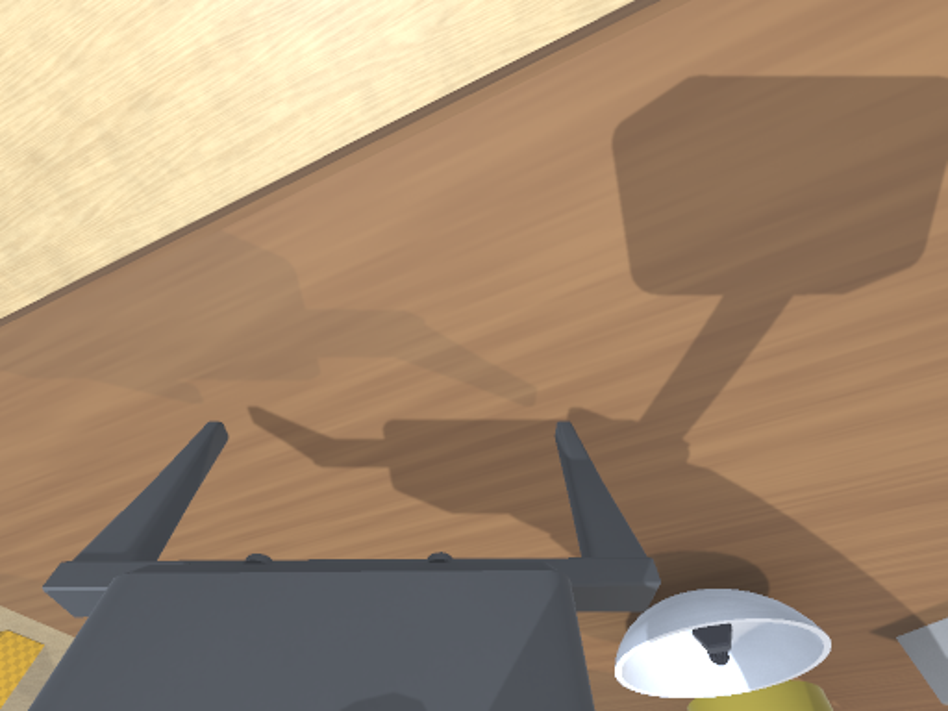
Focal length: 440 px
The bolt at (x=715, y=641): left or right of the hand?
Pretty sure it's right.
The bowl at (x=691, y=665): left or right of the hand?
Pretty sure it's right.
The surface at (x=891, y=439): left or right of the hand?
Pretty sure it's right.
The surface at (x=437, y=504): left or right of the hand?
Pretty sure it's right.
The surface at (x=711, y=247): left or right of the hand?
Pretty sure it's right.
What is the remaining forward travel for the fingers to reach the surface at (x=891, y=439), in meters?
0.009 meters ahead.
